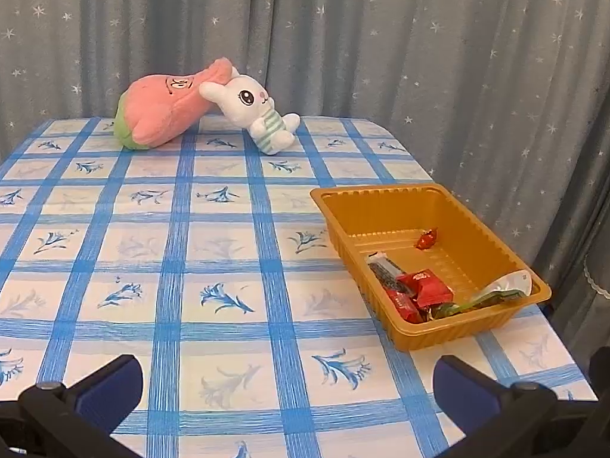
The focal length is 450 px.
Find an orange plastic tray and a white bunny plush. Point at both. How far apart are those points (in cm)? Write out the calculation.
Orange plastic tray: pixel (368, 219), depth: about 61.0 cm
White bunny plush: pixel (242, 97), depth: about 72.8 cm
Gap across the image: about 28.8 cm
Depth gap = 72.8 - 61.0 = 11.8 cm
Total distance = sqrt(gap across the image^2 + depth gap^2) = sqrt(28.8^2 + 11.8^2) = 31.1 cm
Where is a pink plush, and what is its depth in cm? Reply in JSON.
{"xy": [159, 105], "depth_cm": 71.9}
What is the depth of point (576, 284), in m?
1.311
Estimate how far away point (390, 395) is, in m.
0.398
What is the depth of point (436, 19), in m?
0.925
